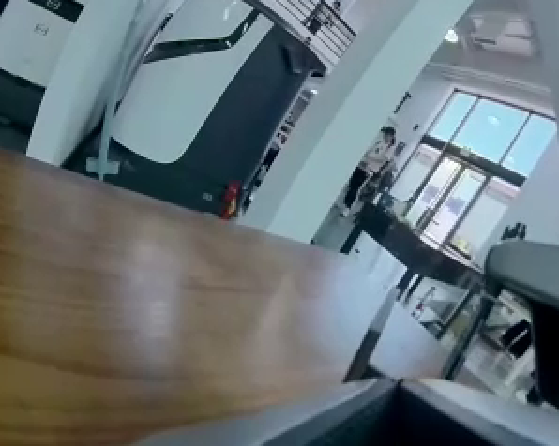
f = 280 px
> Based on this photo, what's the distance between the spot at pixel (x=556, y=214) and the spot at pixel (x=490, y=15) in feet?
About 11.3 ft
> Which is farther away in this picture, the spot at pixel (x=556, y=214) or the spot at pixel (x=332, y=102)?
The spot at pixel (x=556, y=214)
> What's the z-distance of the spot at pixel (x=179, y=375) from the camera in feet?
About 0.8 ft
